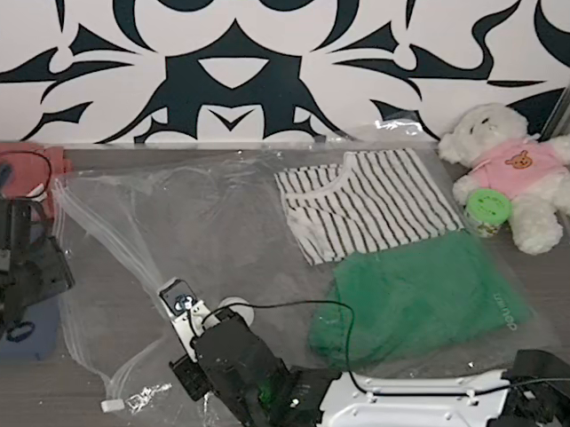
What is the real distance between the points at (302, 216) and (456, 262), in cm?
25.1
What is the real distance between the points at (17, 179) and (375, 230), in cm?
60.4
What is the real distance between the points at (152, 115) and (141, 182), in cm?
17.6
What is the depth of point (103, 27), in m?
1.076
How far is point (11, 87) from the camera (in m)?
1.163
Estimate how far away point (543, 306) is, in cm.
100.4
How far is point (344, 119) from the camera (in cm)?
123.2
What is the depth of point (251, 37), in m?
1.099
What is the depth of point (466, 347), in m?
0.970
